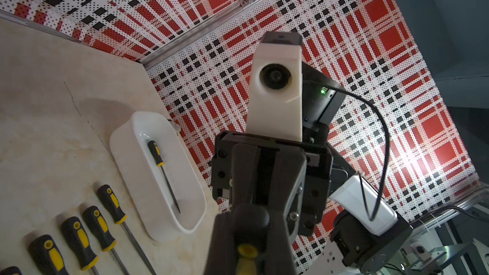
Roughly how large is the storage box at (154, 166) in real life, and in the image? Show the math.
Physical span ≈ 22.6 cm
Edges: (132, 114), (185, 234)
Span in pixels = sqrt((185 - 132)^2 + (234 - 114)^2) = 131 px
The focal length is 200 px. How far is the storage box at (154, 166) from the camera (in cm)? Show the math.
Depth = focal length * physical span / span in pixels = 200 * 22.6 / 131 = 34.5 cm
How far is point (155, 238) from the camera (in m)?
0.366
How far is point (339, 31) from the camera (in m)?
0.792
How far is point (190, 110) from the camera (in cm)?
80.1
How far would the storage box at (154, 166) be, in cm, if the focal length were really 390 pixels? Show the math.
Depth = focal length * physical span / span in pixels = 390 * 22.6 / 131 = 67.3 cm
